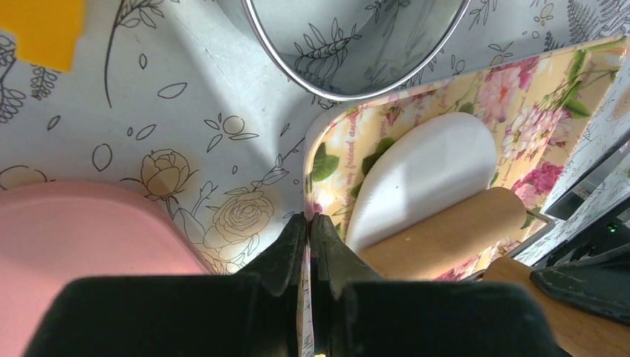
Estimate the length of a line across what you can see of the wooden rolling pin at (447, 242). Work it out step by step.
Real size ≈ 2.9 cm
Edge pixels: (434, 215), (458, 264)
Apparent size = √((458 − 434)² + (264 − 215)²) = 55 px
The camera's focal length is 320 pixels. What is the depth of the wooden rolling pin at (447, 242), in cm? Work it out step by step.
Depth = focal length × real size ÷ apparent size = 320 × 2.9 ÷ 55 = 16.9 cm
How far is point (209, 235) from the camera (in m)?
0.137
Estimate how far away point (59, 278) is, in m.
0.109
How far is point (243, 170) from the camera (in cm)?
12.7
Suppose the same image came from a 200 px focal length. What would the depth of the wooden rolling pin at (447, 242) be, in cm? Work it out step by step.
Depth = focal length × real size ÷ apparent size = 200 × 2.9 ÷ 55 = 10.5 cm
